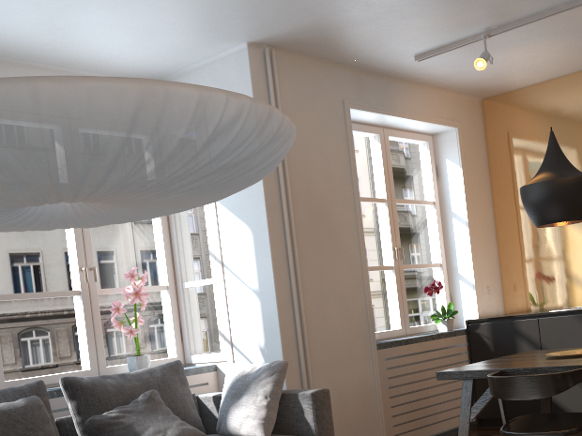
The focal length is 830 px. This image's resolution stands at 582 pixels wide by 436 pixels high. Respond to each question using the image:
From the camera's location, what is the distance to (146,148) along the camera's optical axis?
6.90ft

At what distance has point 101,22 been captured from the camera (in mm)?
4782

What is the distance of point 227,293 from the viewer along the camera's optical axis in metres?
5.47

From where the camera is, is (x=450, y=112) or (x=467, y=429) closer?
(x=467, y=429)

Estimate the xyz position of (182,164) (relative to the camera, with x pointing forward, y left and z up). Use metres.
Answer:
(2.23, 0.28, 0.14)

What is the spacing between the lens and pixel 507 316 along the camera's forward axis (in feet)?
21.0

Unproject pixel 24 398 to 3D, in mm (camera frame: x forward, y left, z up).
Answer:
(4114, 1322, -899)

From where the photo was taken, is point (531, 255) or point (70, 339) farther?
point (70, 339)

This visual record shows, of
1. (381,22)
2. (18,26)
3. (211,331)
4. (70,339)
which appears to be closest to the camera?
(18,26)

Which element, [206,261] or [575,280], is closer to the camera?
[575,280]

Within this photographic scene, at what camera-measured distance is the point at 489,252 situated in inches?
282

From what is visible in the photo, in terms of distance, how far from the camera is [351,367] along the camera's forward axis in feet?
18.3

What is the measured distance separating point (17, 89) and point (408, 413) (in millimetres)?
4637

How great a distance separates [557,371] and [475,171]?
3435 millimetres

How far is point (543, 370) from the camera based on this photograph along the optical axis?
400 cm

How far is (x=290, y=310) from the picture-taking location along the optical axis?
5.23 metres

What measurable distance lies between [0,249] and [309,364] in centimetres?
5007

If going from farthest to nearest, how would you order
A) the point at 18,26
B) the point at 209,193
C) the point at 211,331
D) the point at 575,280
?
1. the point at 211,331
2. the point at 575,280
3. the point at 18,26
4. the point at 209,193

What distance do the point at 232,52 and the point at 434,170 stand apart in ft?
7.87

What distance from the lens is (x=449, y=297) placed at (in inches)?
276

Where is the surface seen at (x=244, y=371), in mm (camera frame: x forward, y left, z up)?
(4692, 267, -877)

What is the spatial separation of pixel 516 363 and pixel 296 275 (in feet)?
5.16

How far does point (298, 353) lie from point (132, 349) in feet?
161
